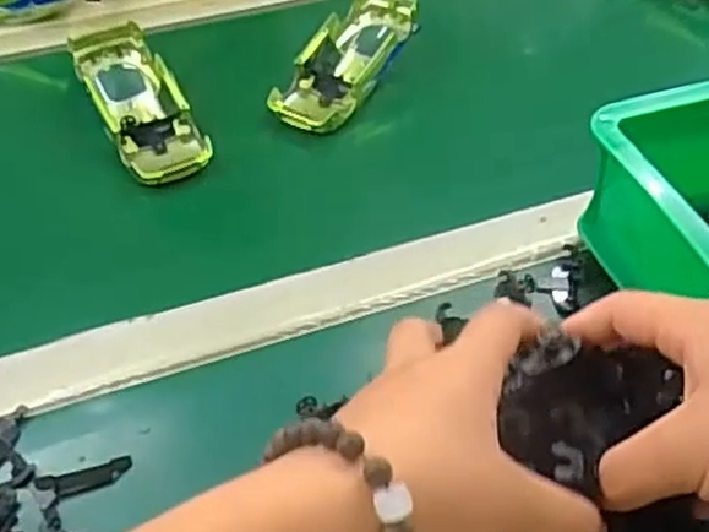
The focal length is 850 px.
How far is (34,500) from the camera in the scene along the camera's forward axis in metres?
0.378

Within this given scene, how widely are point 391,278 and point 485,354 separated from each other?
182 mm

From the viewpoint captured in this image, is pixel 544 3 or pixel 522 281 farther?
pixel 544 3

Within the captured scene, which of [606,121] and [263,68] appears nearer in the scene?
[606,121]

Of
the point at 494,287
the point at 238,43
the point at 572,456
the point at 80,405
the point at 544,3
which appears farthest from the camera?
the point at 544,3

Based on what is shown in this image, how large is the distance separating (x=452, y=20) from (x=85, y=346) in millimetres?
582

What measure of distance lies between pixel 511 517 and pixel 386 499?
58mm

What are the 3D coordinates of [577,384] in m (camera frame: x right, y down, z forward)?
(0.081, 0.043, 0.309)

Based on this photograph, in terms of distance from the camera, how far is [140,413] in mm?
412

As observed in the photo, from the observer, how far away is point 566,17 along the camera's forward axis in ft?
2.894

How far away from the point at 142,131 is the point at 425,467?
367mm

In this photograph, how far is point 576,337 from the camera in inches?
12.48

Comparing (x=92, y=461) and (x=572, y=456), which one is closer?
(x=572, y=456)

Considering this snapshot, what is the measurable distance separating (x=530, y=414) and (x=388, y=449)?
0.229 ft

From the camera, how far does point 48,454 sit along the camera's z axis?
1.296 ft

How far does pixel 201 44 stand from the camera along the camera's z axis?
778 millimetres

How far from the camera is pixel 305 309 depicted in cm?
45.9

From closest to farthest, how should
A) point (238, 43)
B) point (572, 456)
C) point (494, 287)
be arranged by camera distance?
point (572, 456)
point (494, 287)
point (238, 43)

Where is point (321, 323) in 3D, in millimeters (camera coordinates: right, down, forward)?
(-18, 30, 455)

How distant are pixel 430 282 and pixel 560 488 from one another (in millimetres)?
208

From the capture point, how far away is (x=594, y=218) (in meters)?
0.472

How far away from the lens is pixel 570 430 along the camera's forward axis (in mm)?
297

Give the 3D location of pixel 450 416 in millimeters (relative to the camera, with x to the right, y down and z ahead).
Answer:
(30, 48, 270)
